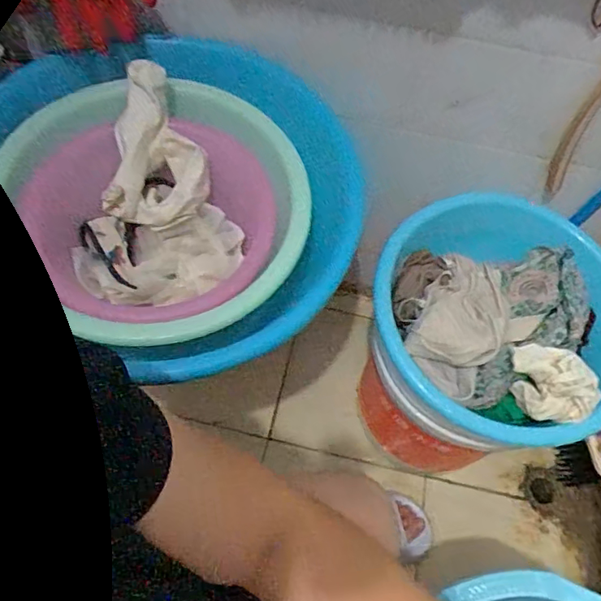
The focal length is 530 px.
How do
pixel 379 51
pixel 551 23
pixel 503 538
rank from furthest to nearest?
pixel 503 538 > pixel 379 51 > pixel 551 23

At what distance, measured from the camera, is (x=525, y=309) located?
658mm

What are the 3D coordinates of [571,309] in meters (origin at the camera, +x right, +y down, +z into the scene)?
(0.338, 0.012, 0.656)

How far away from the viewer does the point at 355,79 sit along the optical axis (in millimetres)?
718

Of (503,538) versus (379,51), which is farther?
(503,538)

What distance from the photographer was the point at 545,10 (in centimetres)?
58.0

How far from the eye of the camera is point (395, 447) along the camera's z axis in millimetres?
977

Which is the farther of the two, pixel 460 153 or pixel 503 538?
pixel 503 538

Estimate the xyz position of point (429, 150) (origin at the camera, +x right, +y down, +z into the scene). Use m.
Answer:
(0.196, -0.228, 0.801)

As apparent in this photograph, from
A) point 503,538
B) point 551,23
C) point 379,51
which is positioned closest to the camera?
point 551,23

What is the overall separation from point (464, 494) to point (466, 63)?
72.4cm

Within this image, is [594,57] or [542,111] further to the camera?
[542,111]

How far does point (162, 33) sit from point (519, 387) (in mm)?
597

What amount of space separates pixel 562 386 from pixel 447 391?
0.127 m

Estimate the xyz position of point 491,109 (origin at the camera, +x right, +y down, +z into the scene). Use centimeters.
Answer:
(26.3, -26.3, 72.4)

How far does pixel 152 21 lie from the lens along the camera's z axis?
640mm

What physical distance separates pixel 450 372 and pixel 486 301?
0.099 meters

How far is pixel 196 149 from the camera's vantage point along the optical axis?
0.659 m

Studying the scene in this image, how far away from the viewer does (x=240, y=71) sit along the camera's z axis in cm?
65.8

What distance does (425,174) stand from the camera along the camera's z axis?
835 millimetres

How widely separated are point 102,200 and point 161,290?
0.160 metres

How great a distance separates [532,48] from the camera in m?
0.631

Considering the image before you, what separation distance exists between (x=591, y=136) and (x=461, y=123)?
169mm
